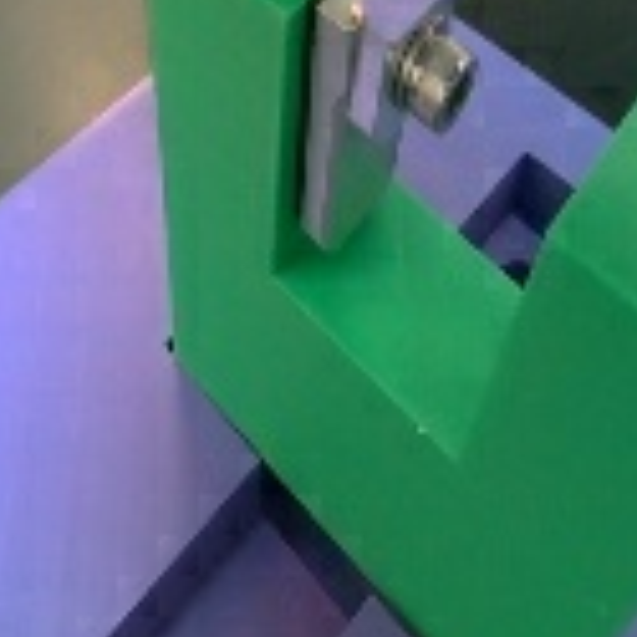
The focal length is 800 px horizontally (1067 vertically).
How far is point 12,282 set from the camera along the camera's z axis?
0.676ft

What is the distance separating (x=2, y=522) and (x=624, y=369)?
135 millimetres

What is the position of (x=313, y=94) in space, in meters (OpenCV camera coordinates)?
(-0.001, -0.026, 0.124)

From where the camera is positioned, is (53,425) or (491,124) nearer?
(53,425)

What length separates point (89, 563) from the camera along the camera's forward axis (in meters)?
0.173

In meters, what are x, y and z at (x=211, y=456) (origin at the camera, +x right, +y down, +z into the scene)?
(-0.026, 0.024, 0.188)

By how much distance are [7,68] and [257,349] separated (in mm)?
215

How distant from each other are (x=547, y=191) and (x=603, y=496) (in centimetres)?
13.4

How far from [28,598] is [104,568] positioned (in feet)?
0.056

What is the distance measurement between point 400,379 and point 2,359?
0.108 meters

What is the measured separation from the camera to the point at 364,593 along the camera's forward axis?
0.613 ft

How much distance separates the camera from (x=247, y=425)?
18.6 centimetres

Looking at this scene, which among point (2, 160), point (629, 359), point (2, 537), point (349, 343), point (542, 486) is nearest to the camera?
point (629, 359)

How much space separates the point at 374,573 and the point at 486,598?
32 mm

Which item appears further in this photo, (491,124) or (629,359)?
(491,124)

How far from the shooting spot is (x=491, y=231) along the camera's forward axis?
0.243 metres

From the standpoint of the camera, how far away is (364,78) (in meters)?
0.116

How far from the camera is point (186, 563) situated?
0.592 feet

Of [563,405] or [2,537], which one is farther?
[2,537]

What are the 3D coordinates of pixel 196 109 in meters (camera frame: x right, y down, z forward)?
(-0.021, -0.027, 0.137)

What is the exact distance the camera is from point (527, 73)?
9.97 inches

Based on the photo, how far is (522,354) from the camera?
4.44 inches

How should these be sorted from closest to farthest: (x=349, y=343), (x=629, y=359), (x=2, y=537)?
(x=629, y=359) → (x=349, y=343) → (x=2, y=537)
